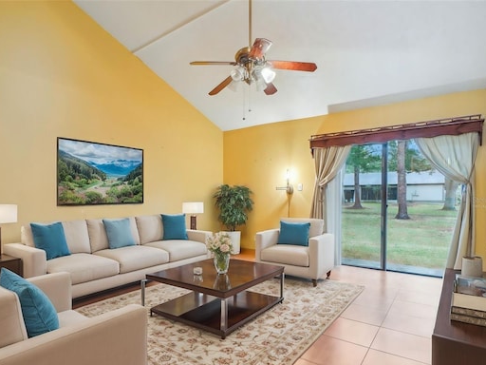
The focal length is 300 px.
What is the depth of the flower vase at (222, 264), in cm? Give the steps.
Edges: (221, 253), (221, 274)
Actual size ≈ 22.2 cm
Size in pixels = 274 - 253 = 21 px
Depth = focal length * actual size / size in pixels = 300 * 22.2 / 21 = 317.1 cm
